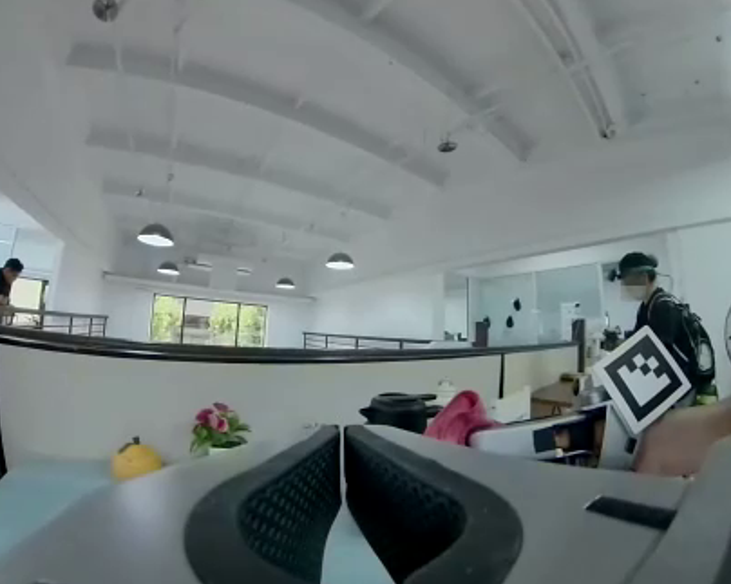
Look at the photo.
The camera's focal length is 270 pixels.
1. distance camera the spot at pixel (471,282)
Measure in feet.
18.6
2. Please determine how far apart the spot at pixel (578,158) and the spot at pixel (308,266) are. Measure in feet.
19.4
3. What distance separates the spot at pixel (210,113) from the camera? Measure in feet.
9.2
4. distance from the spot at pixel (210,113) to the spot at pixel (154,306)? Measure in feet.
13.7
